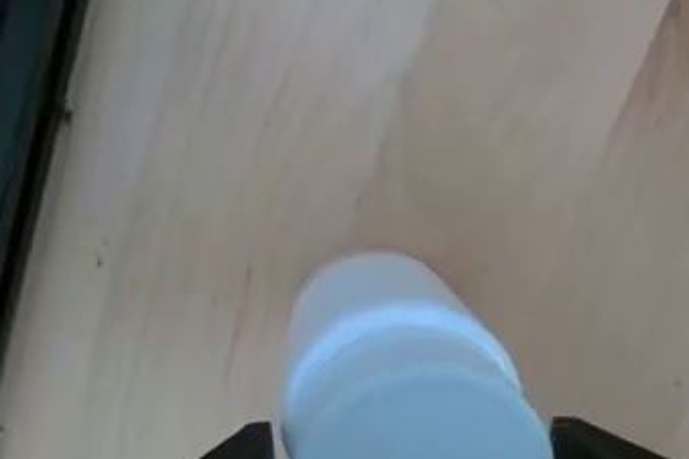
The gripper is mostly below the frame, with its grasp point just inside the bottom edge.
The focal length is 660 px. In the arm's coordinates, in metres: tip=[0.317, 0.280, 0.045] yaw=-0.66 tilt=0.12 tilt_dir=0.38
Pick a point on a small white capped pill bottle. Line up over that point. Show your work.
Small white capped pill bottle: pixel (415, 425)
Where the gripper would land: (407, 440)
Error right in the image ≈ -0.003 m
Error up in the image ≈ 0.012 m
Image right, in the arm's axes = (cos(yaw), sin(yaw)) = (cos(-0.66), sin(-0.66)) = (0.790, -0.613)
Image up, in the arm's axes = (-sin(yaw), cos(yaw)) = (0.613, 0.790)
Move = error right × image right + error up × image up = -0.003 × (0.790, -0.613) + 0.012 × (0.613, 0.790) = (0.005, 0.011) m
Target = tip + move = (0.317, 0.280) + (0.005, 0.011) = (0.322, 0.291) m
Length of the move = √(0.005² + 0.011²) = 0.012 m
Lined up before the move (within 0.02 m)? 0.012 < 0.02, so yes
